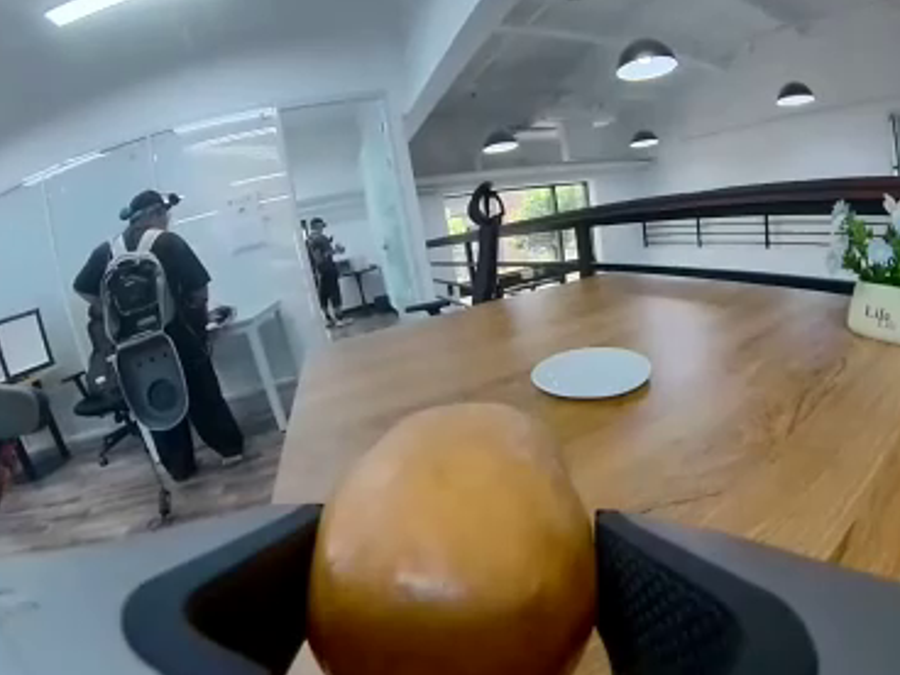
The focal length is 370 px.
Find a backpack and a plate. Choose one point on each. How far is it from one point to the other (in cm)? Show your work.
Backpack: at (147, 336), depth ≈ 141.3 cm
Plate: at (593, 372), depth ≈ 46.5 cm
Difference in the image plane ≈ 160.5 cm
Depth difference = 141.3 - 46.5 = 94.8 cm
Total distance = √(difference in the image plane² + depth difference²) = √(160.5² + 94.8²) = 186.4 cm
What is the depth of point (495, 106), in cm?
564.0
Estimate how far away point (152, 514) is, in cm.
143.4
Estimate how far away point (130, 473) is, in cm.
184.4
